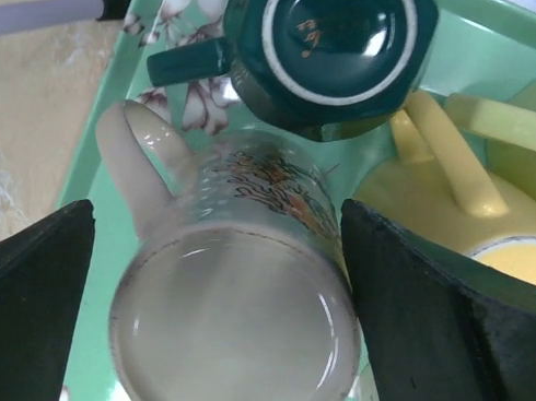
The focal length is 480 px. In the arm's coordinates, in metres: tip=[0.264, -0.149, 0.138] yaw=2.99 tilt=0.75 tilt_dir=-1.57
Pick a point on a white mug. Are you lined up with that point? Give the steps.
White mug: at (235, 327)
Going straight down, the gripper lands at: (213, 238)
Offset right in the image ≈ 0.009 m
Offset up in the image ≈ -0.016 m
Image right, in the arm's axes = (cos(yaw), sin(yaw)) = (cos(2.99), sin(2.99)) = (-0.989, 0.151)
Image up, in the arm's axes = (-sin(yaw), cos(yaw)) = (-0.151, -0.989)
Move = offset right × image right + offset up × image up = 0.009 × (-0.989, 0.151) + (-0.016) × (-0.151, -0.989) = (-0.006, 0.017) m
Goal = tip + move = (0.264, -0.149) + (-0.006, 0.017) = (0.258, -0.132) m
Distance to move = √((-0.006)² + 0.017²) = 0.018 m
Lined up (within 0.02 m)? 0.018 < 0.02, so yes
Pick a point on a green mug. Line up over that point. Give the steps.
Green mug: at (331, 13)
Going straight down, the gripper lands at: (213, 238)
Offset right in the image ≈ 0.035 m
Offset up in the image ≈ 0.069 m
Image right, in the arm's axes = (cos(yaw), sin(yaw)) = (cos(2.99), sin(2.99)) = (-0.989, 0.151)
Image up, in the arm's axes = (-sin(yaw), cos(yaw)) = (-0.151, -0.989)
Move = offset right × image right + offset up × image up = 0.035 × (-0.989, 0.151) + 0.069 × (-0.151, -0.989) = (-0.045, -0.063) m
Goal = tip + move = (0.264, -0.149) + (-0.045, -0.063) = (0.219, -0.212) m
Distance to move = √((-0.045)² + (-0.063)²) = 0.077 m
Already lined up (within 0.02 m)? 0.077 ≥ 0.02, so no
